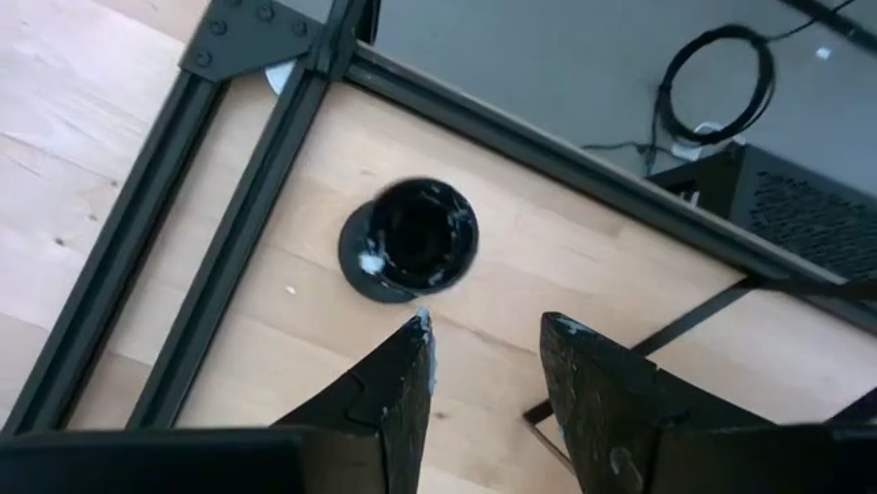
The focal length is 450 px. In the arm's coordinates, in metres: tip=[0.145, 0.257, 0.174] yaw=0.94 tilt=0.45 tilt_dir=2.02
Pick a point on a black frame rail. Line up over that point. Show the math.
Black frame rail: at (254, 34)
Going straight down, the gripper lands at: (397, 295)
Error right in the picture ~ -0.086 m
Error up in the picture ~ 0.152 m
Picture right, in the arm's axes = (cos(yaw), sin(yaw)) = (cos(0.94), sin(0.94)) = (0.590, 0.808)
Picture up, in the arm's axes = (-sin(yaw), cos(yaw)) = (-0.808, 0.590)
Move = error right * picture right + error up * picture up = -0.086 * (0.590, 0.808) + 0.152 * (-0.808, 0.590) = (-0.174, 0.020) m
New position = tip + move = (0.145, 0.257) + (-0.174, 0.020) = (-0.029, 0.277) m
Distance to move = sqrt((-0.174)**2 + 0.020**2) = 0.175 m
Already lined up (within 0.02 m)? 0.175 >= 0.02, so no
